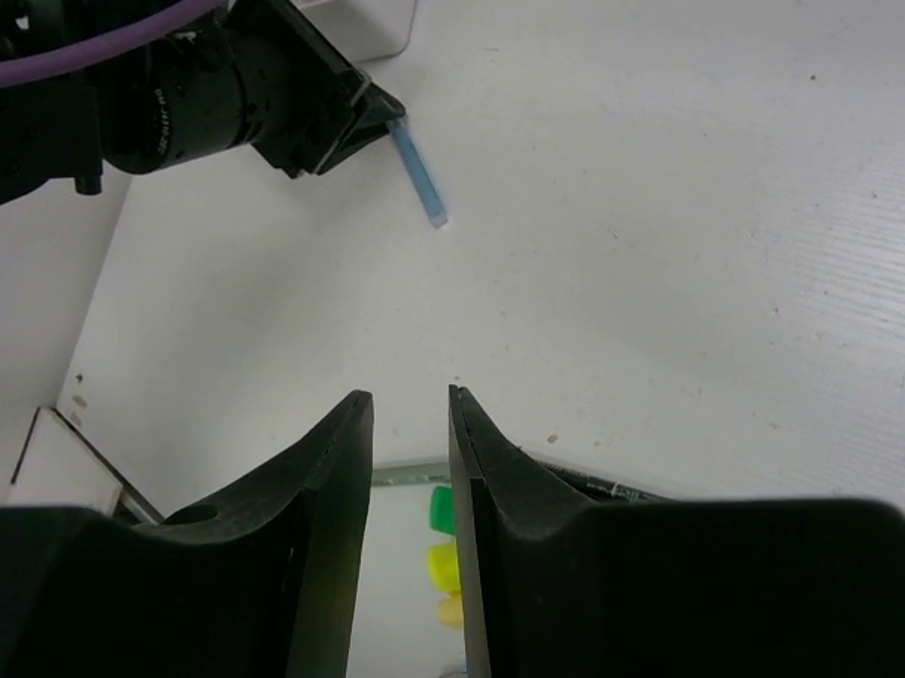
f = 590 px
So is the green cap left of the fingers, or right of them?
Answer: right
Along the gripper's pointing direction, how far is the fingertip plane from the green cap? Report lengths in mm. Just the number.
Answer: 51
